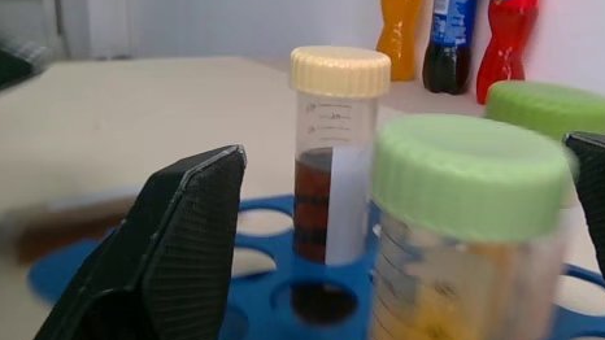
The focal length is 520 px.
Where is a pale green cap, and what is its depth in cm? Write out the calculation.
Pixel: (460, 177)
Endpoints: (374, 157), (562, 199)
Span in the image = sqrt((562 - 374)^2 + (199 - 157)^2) = 193 px
Actual span ≈ 3.2 cm
Distance = focal length * actual span / span in the image = 520 * 3.2 / 193 = 8.6 cm
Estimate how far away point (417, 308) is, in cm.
9.5
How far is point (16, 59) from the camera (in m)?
0.17
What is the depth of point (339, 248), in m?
0.18
